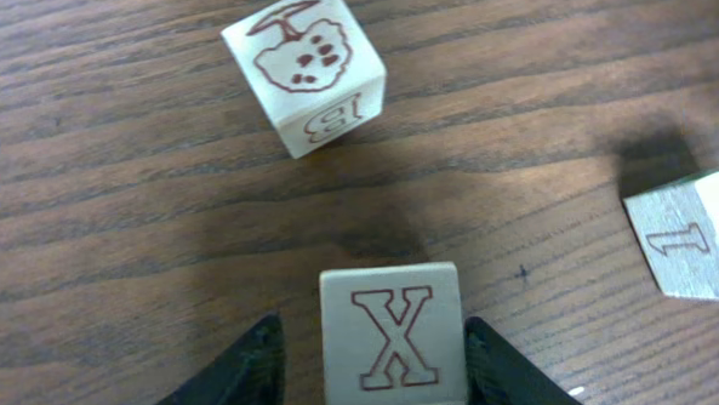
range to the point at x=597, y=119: 5 inches
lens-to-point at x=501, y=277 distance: 5 inches
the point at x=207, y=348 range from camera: 4 inches
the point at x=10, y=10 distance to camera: 5 inches
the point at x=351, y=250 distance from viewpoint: 5 inches
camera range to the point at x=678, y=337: 4 inches
